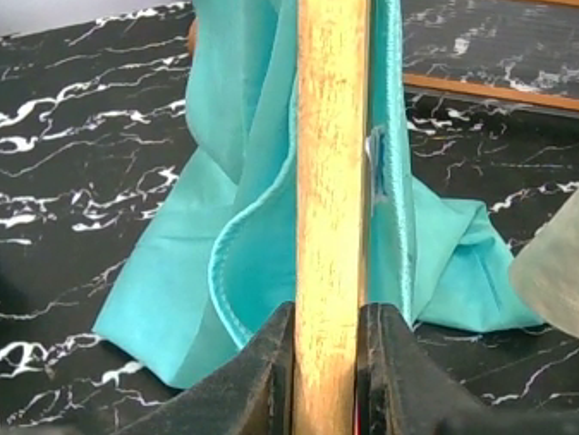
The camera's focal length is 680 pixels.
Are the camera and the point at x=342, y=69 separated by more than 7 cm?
Yes.
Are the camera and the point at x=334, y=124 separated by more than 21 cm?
No.
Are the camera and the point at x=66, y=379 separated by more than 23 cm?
Yes.
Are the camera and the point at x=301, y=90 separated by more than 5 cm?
Yes.
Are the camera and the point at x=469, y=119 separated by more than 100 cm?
No.
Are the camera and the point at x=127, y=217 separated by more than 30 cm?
Yes.
